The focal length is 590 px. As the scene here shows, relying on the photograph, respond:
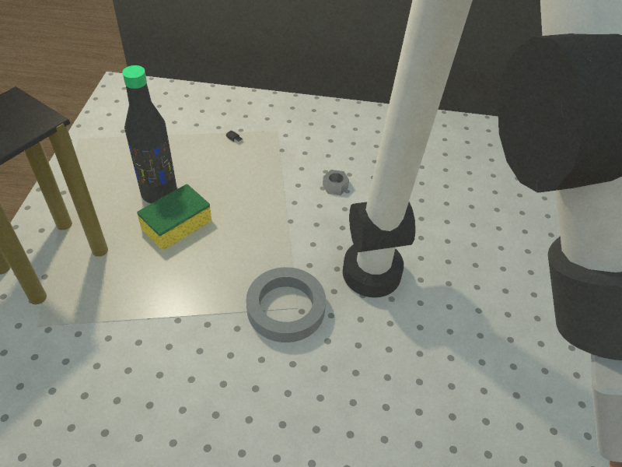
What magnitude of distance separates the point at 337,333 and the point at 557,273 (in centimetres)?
54.8

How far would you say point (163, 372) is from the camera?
0.771 metres

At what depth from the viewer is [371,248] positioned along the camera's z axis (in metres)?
0.787

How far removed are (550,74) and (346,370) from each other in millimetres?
596

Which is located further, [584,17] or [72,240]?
[72,240]

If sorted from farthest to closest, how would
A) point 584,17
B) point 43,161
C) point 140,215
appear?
point 140,215, point 43,161, point 584,17

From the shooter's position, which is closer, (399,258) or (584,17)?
(584,17)

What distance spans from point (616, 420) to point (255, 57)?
113.0 centimetres

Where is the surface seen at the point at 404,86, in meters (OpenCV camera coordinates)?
(0.093, -0.146, 0.588)

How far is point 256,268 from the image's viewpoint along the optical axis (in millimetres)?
888

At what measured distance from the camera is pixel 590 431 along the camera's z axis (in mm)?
742

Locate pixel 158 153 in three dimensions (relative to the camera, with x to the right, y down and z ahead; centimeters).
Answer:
(-23.0, -12.0, 89.3)

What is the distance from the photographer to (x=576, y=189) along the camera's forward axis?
0.268 metres

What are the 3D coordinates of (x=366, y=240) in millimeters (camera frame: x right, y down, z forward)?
(73, 10, 773)

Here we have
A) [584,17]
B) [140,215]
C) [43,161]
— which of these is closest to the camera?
[584,17]

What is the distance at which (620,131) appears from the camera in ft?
0.761

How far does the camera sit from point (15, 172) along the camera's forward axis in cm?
206.9

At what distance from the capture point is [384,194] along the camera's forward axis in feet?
2.355

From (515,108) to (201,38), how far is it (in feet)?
3.592

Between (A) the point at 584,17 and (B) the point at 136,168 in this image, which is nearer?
(A) the point at 584,17

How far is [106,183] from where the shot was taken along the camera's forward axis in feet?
3.256

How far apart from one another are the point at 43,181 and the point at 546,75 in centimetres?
76.5

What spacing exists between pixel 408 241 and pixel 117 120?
624 millimetres
